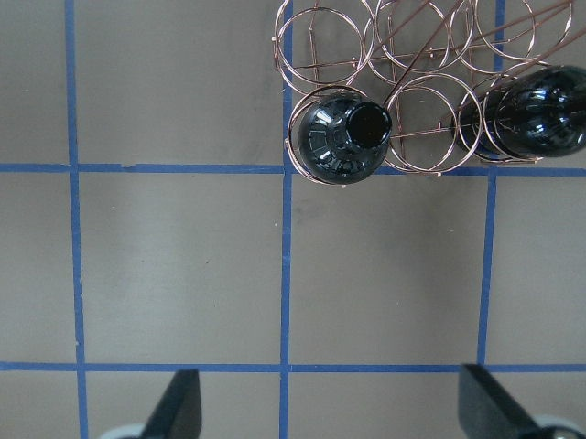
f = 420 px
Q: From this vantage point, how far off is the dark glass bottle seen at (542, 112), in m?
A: 0.319 m.
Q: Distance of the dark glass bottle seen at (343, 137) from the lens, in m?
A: 0.245 m.
